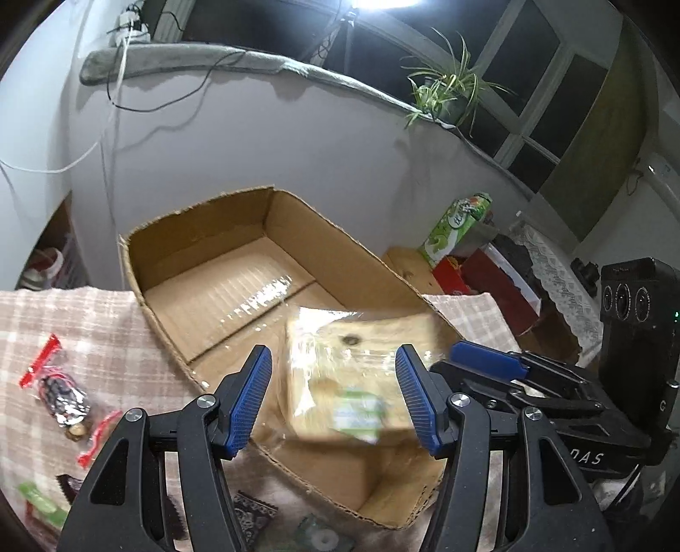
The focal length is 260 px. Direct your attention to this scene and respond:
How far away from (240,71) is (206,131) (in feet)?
0.46

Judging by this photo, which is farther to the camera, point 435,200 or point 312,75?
point 435,200

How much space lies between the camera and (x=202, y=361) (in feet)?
0.55

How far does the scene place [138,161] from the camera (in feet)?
1.28

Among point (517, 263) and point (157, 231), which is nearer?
point (157, 231)

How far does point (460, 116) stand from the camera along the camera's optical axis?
1.686 feet

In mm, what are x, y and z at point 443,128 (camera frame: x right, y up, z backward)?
(285, 407, -559)

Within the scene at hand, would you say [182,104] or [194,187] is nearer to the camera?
[182,104]

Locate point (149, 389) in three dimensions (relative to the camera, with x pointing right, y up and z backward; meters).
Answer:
(-0.131, -0.075, -0.138)

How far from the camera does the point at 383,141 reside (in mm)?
558

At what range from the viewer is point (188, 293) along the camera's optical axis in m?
0.20

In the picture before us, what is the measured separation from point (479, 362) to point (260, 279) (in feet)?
0.66

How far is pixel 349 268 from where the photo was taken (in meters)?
0.25

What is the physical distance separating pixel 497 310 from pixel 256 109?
584 mm

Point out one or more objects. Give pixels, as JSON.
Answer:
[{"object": "wrapped bread", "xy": [352, 378]}, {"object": "loose snacks", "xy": [59, 395]}]

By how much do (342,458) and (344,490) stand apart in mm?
26

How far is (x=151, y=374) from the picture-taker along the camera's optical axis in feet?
0.48

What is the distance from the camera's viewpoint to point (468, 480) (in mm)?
43
